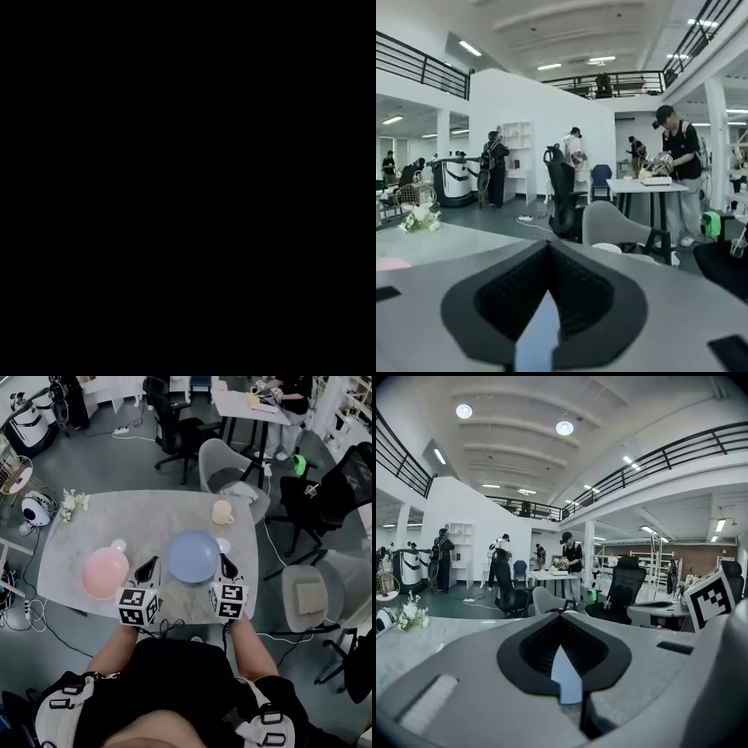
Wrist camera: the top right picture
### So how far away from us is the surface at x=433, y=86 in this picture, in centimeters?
304.1 cm

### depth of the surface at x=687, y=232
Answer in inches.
65.8 in

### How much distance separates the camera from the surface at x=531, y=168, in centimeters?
398.3 cm

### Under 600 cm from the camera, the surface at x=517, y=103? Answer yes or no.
Yes

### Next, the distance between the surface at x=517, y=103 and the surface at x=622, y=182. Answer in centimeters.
326.6 cm

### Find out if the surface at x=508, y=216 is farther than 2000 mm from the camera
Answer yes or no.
Yes

